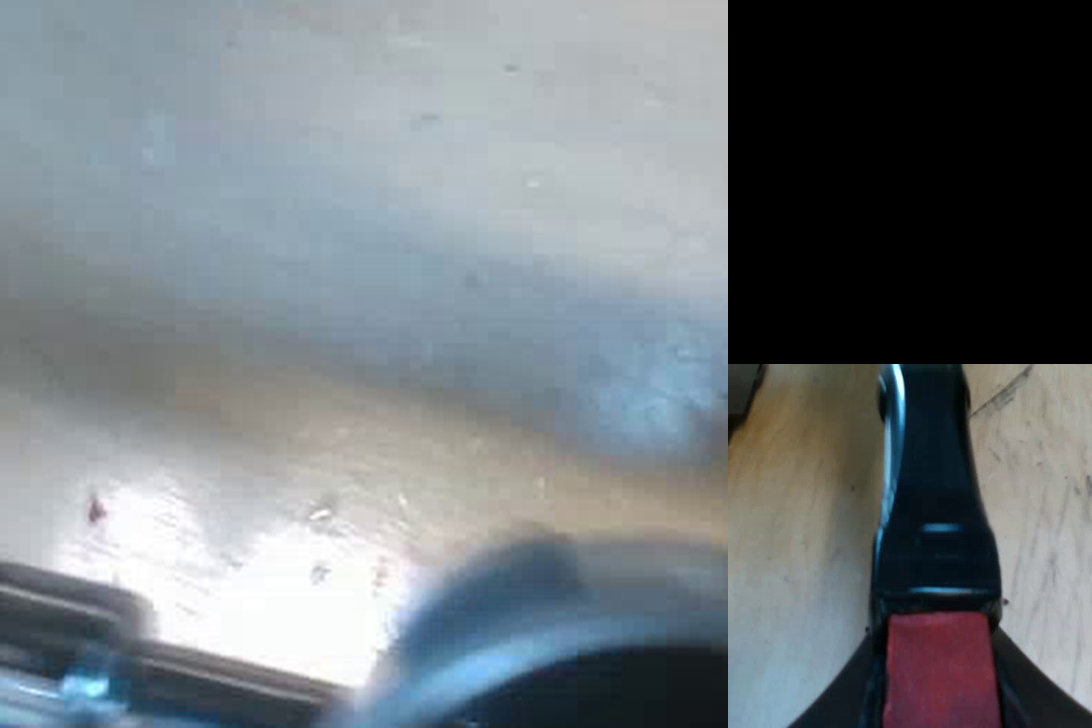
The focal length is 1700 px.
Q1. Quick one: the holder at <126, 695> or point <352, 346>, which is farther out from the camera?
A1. point <352, 346>

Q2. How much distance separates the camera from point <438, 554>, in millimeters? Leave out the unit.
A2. 255

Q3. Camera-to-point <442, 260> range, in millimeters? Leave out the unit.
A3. 253

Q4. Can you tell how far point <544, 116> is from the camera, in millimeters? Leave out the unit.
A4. 247

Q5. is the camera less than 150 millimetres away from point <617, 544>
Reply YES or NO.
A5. NO

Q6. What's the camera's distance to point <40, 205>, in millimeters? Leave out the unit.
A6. 271

